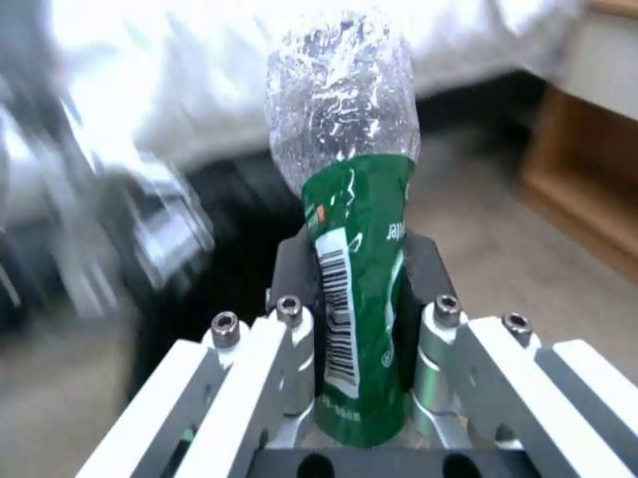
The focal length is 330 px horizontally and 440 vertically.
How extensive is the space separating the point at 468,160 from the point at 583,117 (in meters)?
0.333

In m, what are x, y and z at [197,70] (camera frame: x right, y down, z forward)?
(-0.184, -0.195, 0.485)

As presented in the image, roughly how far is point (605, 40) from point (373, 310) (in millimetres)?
987

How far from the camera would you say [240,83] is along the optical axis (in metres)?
0.518

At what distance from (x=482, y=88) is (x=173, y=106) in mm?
777

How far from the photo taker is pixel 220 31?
47.5 cm

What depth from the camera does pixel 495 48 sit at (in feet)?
2.444

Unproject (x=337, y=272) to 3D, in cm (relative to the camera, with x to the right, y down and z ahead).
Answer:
(0.5, 0.7, 9.8)

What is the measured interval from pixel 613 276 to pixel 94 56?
1144 mm

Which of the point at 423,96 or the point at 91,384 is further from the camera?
the point at 423,96

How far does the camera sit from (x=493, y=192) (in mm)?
1054

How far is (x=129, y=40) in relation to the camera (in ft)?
1.430

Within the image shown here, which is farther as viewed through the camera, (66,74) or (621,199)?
(621,199)

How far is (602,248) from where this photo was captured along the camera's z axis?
848mm

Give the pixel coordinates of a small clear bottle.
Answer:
[349, 267]

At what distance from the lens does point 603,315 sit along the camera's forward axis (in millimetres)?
737

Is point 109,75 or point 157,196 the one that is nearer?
point 157,196

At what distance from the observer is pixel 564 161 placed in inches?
41.05
